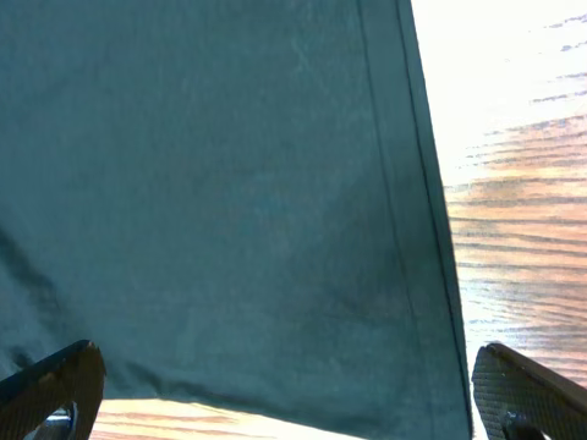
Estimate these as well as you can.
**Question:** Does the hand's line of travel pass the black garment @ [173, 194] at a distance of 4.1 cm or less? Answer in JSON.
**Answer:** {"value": false}

